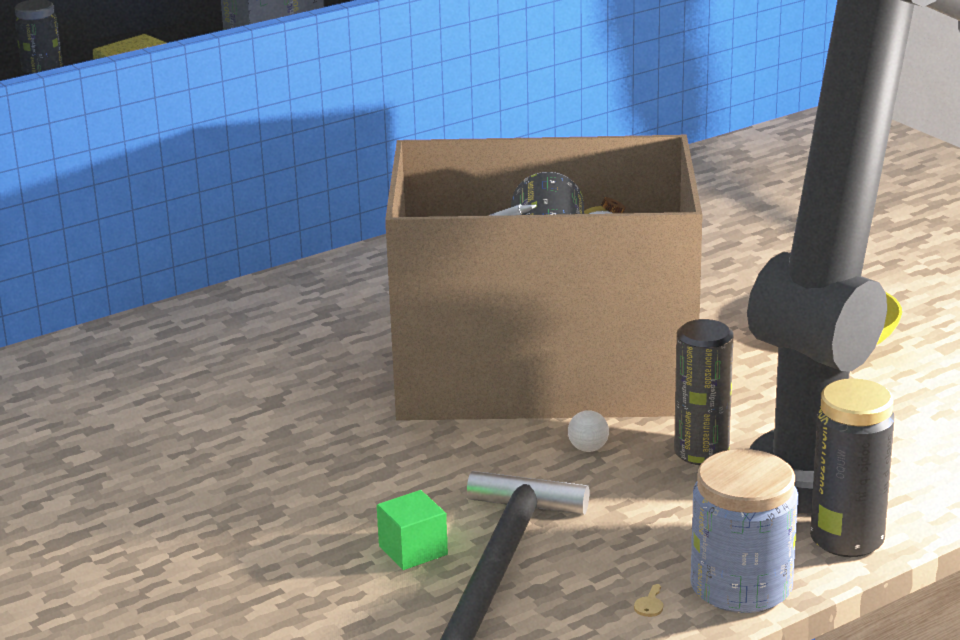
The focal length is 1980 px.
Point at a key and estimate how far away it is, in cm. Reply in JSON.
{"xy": [649, 603], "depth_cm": 168.9}
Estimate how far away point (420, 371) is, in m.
1.96
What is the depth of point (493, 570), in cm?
170.4
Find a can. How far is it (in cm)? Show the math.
Position in the image: (703, 389)
Edge pixels: (675, 391), (731, 392)
Size in pixels = sqrt((731 - 675)^2 + (392 - 391)^2) = 56 px
Real size ≈ 5.2 cm
Depth = focal length * real size / size in pixels = 1980 * 5.2 / 56 = 183.9 cm
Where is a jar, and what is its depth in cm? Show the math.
Position in the image: (852, 467)
Edge pixels: (847, 556), (858, 379)
Size in pixels = sqrt((858 - 847)^2 + (556 - 379)^2) = 177 px
Real size ≈ 15.8 cm
Depth = focal length * real size / size in pixels = 1980 * 15.8 / 177 = 176.7 cm
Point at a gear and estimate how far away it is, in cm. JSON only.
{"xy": [613, 205], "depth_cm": 203.1}
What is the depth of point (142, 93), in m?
2.12
